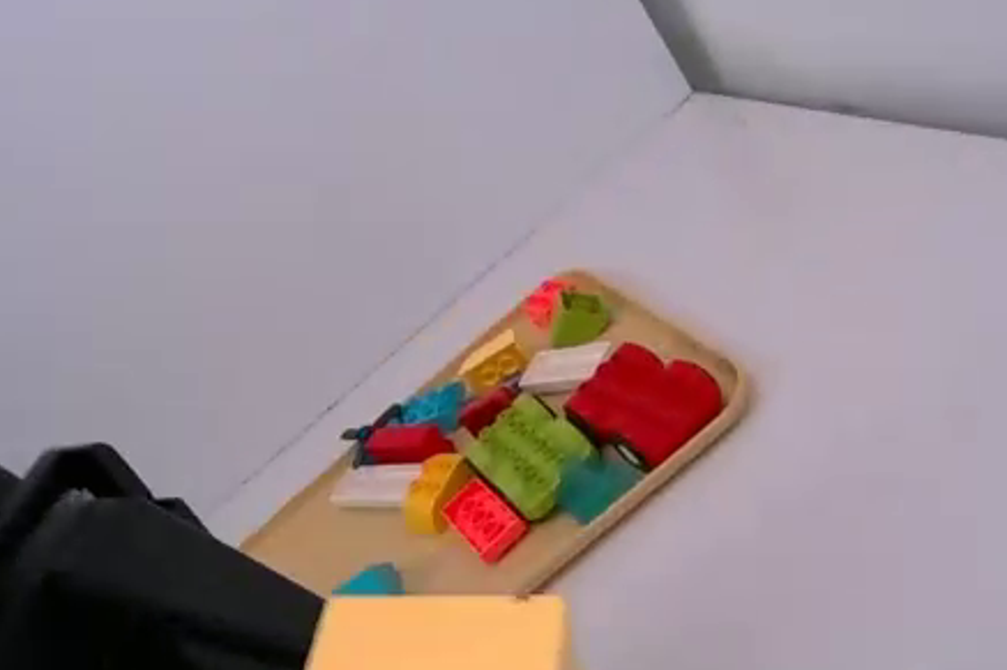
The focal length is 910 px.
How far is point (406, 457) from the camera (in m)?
0.632
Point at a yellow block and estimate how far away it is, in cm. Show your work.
Pixel: (443, 475)
Edge pixels: (414, 531), (455, 453)
Span in the image = √((455 − 414)² + (531 − 453)²) = 88 px
Actual span ≈ 5.6 cm
Depth = focal length × actual span ÷ span in the image = 910 × 5.6 ÷ 88 = 57.9 cm
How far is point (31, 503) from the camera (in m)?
0.163
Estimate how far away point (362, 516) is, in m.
0.652
